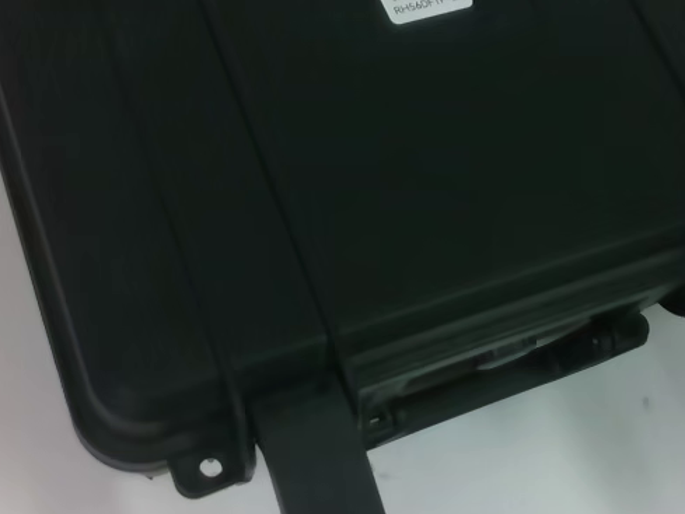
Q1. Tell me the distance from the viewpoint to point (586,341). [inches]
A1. 12.4 in, roughly.

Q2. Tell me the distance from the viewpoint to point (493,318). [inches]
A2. 9.3 in, roughly.

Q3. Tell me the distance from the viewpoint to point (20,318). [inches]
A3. 13.9 in, roughly.

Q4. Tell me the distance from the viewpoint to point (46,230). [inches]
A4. 8.9 in, roughly.

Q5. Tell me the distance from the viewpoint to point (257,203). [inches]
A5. 9.2 in, roughly.

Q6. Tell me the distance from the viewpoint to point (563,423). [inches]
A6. 14.2 in, roughly.

